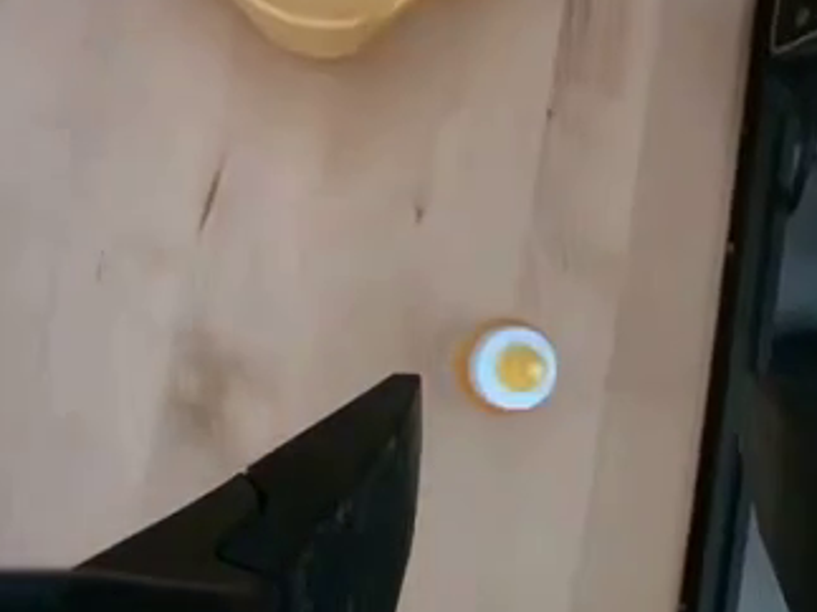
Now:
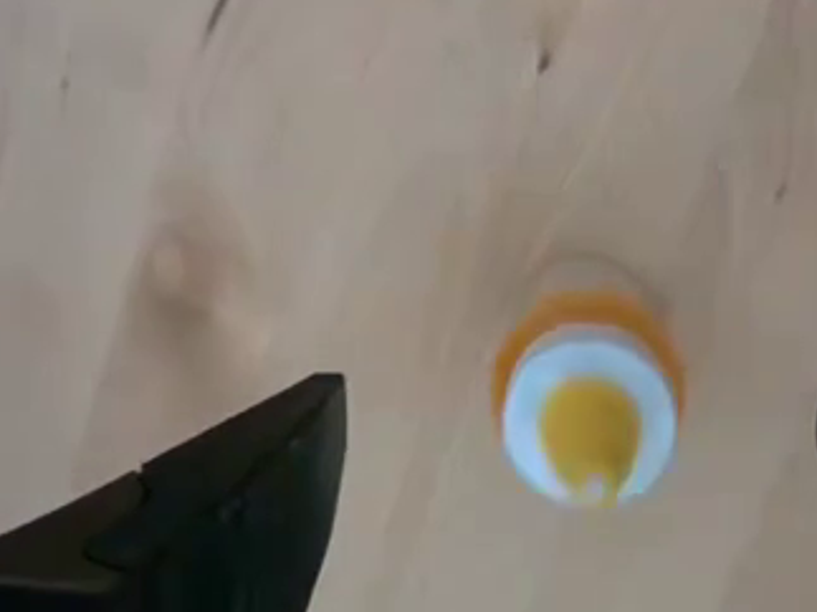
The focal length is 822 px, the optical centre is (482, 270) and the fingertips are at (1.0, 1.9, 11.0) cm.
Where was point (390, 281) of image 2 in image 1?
[347, 362]
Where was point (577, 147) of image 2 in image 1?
[449, 259]
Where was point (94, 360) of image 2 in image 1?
[138, 458]
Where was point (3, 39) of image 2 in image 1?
[47, 246]
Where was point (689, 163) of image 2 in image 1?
[513, 257]
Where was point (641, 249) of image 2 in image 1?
[497, 309]
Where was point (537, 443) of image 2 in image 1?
[497, 380]
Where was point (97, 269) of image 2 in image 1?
[134, 393]
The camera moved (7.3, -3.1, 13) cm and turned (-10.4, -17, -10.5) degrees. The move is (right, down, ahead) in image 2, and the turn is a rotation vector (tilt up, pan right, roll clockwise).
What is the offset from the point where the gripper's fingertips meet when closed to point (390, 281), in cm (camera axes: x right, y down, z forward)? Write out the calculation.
Match in image 1: (347, 362)
Lens distortion: small
With the camera's turn undone = (347, 362) rotated by (10.4, 17, 10.5) degrees = (591, 208)
Disparity in x = 591 - 390 = 201 px
Pixels from centre = 591 - 482 = 109 px
Depth = (focal length * move right - pixels from centre * move ahead) / disparity = (822 * 7.3 - 109 * 13) / 201 = (6000.6 - 1417) / 201 = 4583.6 / 201 = 22.8 cm
Right of the camera = (x - centre x) * depth / focal length = (390 - 482) * 22.8 / 822 = -2.6 cm
Down from the camera = (y - centre y) * depth / focal length = (281 - 270) * 22.8 / 822 = 0.3 cm
From the fingertips = (right, down, depth) - fingertips = (-2.6, 0.3, 22.8) - (1.0, 1.9, 11.0) = (-3.6, -1.6, 11.8) cm
Between the fingers? no
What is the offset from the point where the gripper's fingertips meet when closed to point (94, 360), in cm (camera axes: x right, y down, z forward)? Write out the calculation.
Match in image 1: (138, 458)
Lens distortion: small
With the camera's turn undone = (138, 458) rotated by (10.4, 17, 10.5) degrees = (390, 259)
Disparity in x = 390 - 94 = 296 px
Pixels from centre = 390 - 482 = -92 px
Depth = (focal length * move right - pixels from centre * move ahead) / disparity = (822 * 7.3 - (-92) * 13) / 296 = (6000.6 - (-1196)) / 296 = 7196.6 / 296 = 24.3 cm
Right of the camera = (x - centre x) * depth / focal length = (94 - 482) * 24.3 / 822 = -11.5 cm
Down from the camera = (y - centre y) * depth / focal length = (360 - 270) * 24.3 / 822 = 2.7 cm
From the fingertips = (right, down, depth) - fingertips = (-11.5, 2.7, 24.3) - (1.0, 1.9, 11.0) = (-12.5, 0.8, 13.3) cm
Between the fingers? no
